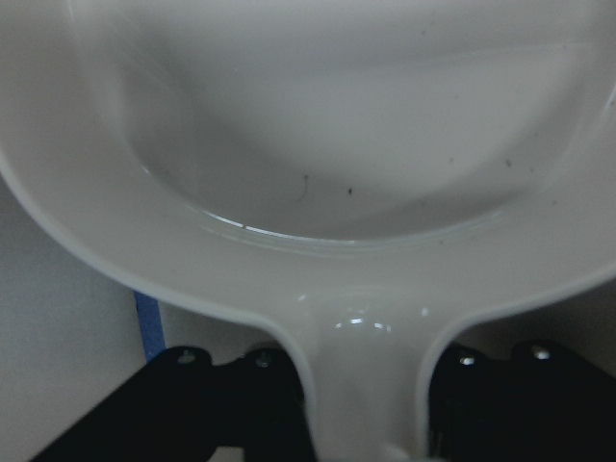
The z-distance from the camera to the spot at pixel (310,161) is 0.16 meters.
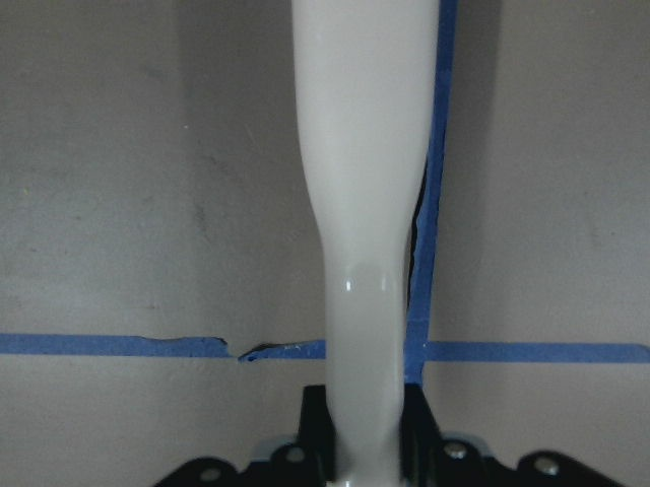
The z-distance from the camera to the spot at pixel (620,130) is 0.18 meters.
